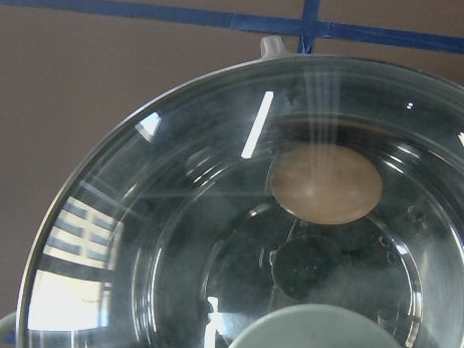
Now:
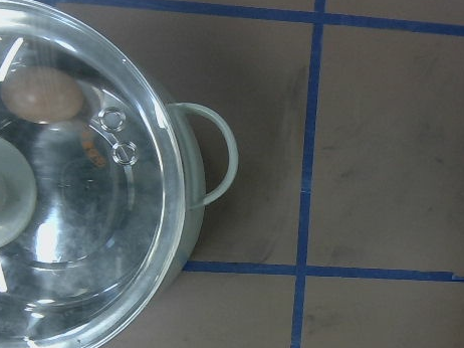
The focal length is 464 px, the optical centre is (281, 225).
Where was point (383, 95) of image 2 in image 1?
out of view
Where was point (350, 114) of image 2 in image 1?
out of view
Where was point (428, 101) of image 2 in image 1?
out of view
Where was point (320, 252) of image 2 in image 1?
out of view
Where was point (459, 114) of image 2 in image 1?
out of view
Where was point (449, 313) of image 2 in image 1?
out of view
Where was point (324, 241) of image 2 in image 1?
out of view
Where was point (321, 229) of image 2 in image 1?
out of view
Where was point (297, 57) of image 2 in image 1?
out of view
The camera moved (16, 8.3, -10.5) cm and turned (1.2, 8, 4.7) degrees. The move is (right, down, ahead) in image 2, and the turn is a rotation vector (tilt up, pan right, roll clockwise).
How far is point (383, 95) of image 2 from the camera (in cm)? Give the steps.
In image 1: out of view, so can't triangulate
Estimated depth ≈ 43.8 cm
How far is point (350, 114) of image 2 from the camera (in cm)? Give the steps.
In image 1: out of view, so can't triangulate
Estimated depth ≈ 43.8 cm
